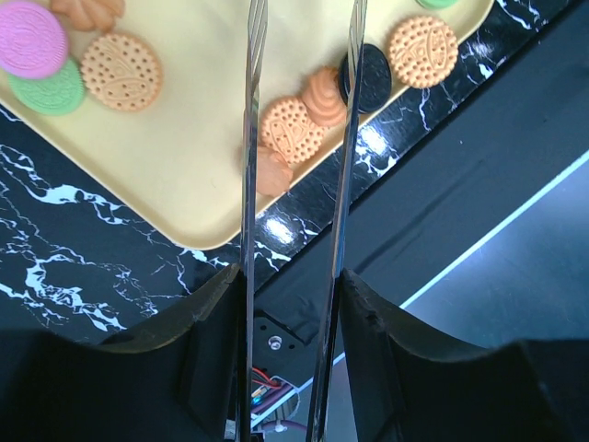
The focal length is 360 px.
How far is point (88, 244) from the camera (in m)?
0.291
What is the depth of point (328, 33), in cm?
25.1
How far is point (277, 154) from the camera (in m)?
0.257
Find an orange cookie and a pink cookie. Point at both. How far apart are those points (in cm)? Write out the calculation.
Orange cookie: pixel (424, 43), depth ≈ 24.9 cm
Pink cookie: pixel (33, 39), depth ≈ 21.2 cm
Difference across the image ≈ 24.7 cm
Depth difference = 24.9 − 21.2 = 3.7 cm
Total distance = √(difference across the image² + depth difference²) = √(24.7² + 3.7²) = 25.0 cm
